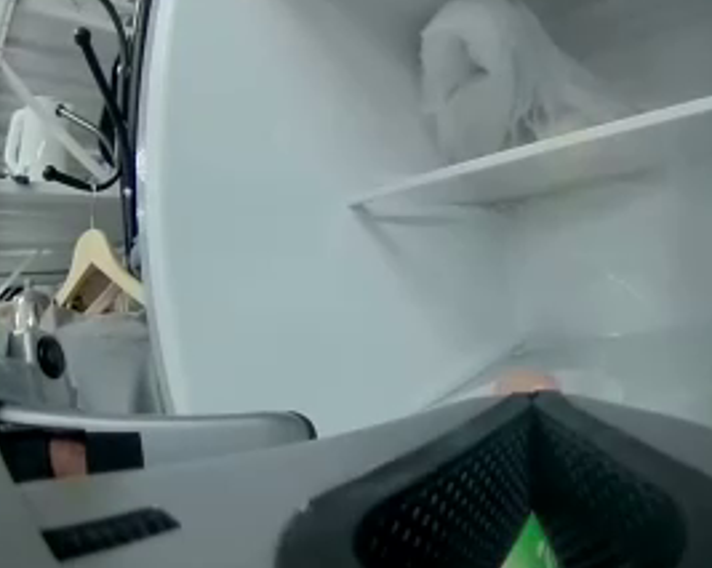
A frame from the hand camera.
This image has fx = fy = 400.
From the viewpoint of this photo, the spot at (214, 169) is 26 centimeters away.
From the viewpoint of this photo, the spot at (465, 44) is 31 centimeters away.
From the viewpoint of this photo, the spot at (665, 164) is 35 centimeters away.
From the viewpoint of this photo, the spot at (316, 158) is 31 centimeters away.
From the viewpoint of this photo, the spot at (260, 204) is 28 centimeters away.
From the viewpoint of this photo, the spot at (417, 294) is 38 centimeters away.
